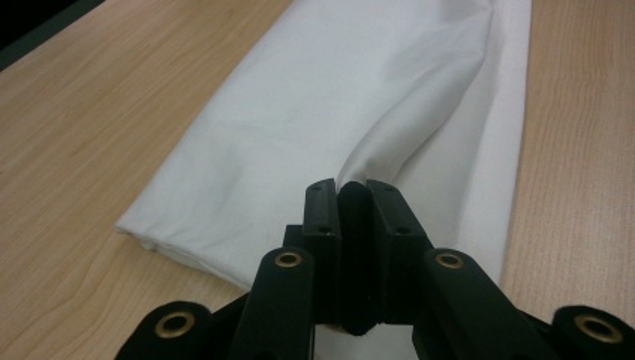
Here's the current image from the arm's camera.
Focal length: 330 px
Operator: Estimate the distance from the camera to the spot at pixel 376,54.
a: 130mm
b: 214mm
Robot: b
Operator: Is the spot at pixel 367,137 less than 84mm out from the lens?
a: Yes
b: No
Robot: b
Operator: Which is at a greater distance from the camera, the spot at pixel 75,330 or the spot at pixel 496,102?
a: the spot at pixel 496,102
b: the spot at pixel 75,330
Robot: a
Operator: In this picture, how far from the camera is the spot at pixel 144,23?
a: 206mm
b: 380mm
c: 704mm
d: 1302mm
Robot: b
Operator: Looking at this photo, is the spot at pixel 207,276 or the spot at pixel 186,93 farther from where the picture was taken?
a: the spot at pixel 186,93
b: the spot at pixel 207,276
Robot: a
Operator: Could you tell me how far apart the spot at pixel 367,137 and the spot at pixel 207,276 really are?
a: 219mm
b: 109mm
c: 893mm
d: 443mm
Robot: b
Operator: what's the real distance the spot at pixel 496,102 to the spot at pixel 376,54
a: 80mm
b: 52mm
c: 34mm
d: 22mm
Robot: a
